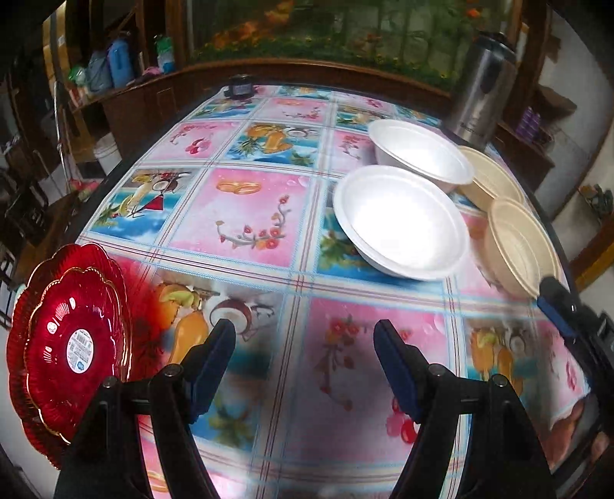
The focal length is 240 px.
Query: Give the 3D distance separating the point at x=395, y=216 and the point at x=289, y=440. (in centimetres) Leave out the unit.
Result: 22.6
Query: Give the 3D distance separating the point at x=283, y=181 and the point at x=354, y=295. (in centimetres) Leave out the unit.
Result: 15.6
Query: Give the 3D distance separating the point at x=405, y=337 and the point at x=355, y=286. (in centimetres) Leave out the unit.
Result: 6.1
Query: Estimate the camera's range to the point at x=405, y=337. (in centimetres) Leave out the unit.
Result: 17.3
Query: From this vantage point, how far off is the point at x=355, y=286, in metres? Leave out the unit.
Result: 0.197
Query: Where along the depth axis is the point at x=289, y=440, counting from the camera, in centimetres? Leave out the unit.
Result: 12.5
